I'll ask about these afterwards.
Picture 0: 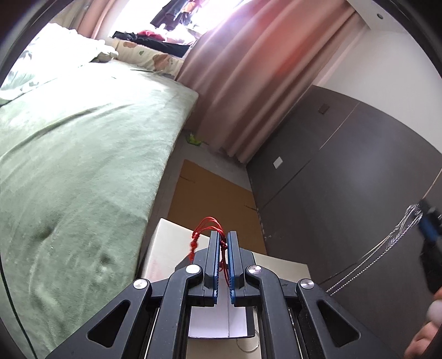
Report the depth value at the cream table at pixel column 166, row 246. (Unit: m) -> 0.261
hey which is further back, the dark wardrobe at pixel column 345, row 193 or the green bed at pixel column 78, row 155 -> dark wardrobe
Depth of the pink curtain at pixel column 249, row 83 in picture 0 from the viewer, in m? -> 1.194
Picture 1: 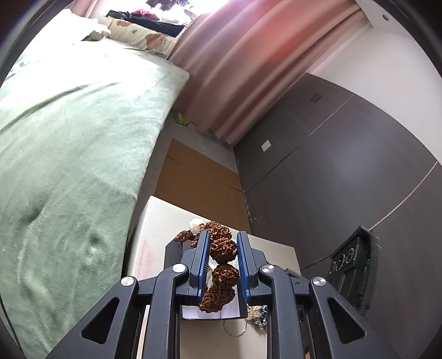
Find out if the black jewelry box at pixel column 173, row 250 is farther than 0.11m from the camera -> yes
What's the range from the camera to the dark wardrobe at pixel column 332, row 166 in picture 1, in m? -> 0.797
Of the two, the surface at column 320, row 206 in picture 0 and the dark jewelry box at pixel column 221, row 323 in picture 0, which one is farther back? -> surface at column 320, row 206 in picture 0
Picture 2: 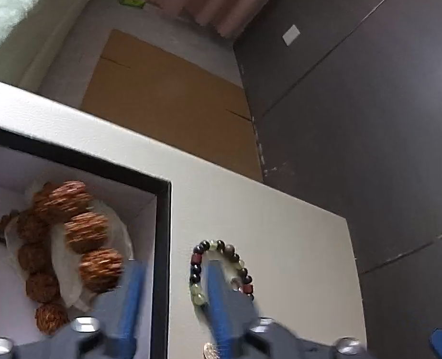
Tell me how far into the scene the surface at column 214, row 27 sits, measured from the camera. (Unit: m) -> 1.473
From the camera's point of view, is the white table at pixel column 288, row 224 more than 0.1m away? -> yes
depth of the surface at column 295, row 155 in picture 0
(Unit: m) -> 1.193
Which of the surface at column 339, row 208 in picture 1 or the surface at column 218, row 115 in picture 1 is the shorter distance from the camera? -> surface at column 339, row 208 in picture 1
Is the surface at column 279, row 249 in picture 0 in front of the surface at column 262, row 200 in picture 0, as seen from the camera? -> yes
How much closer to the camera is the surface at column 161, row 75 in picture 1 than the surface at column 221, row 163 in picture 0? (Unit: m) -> 0.841
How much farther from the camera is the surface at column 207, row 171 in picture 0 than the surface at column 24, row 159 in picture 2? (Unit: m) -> 1.229
